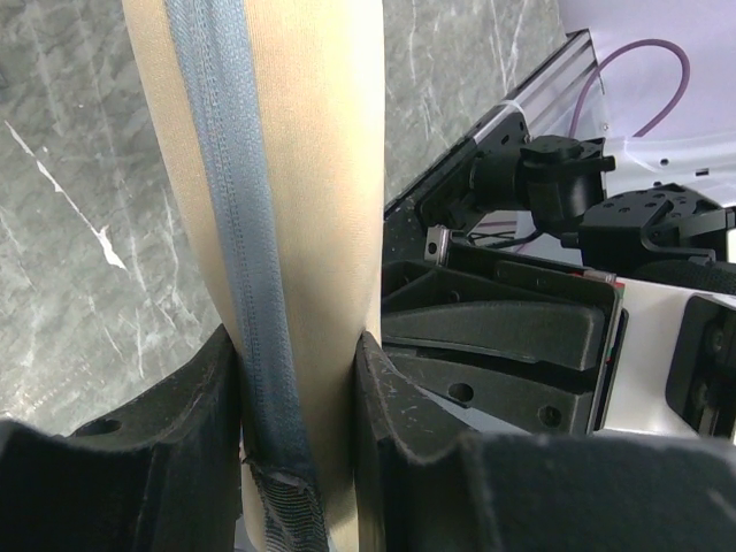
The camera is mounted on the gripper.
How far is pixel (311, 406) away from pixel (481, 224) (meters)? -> 0.486
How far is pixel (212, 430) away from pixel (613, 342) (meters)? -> 0.153
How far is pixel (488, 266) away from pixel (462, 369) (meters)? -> 0.055
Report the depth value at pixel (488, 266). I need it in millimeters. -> 228
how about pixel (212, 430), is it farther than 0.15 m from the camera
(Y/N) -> N
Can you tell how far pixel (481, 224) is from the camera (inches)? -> 22.6
